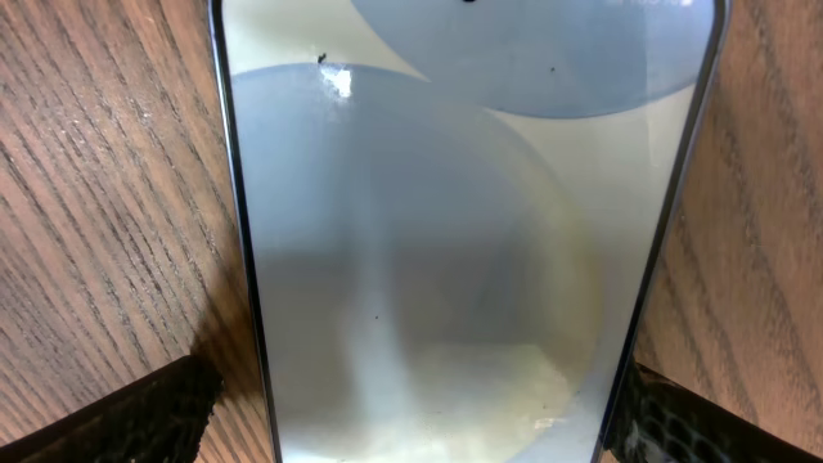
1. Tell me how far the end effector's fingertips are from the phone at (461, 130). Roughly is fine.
Around 0.06 meters.
